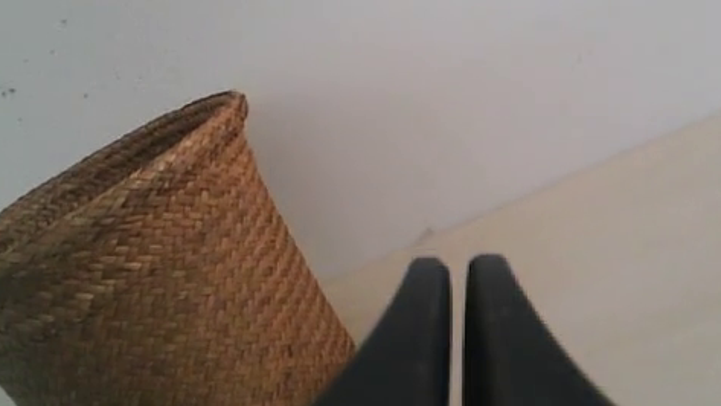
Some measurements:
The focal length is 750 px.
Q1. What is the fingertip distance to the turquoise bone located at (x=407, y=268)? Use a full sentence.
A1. I can't tell, because I don't see any turquoise bone.

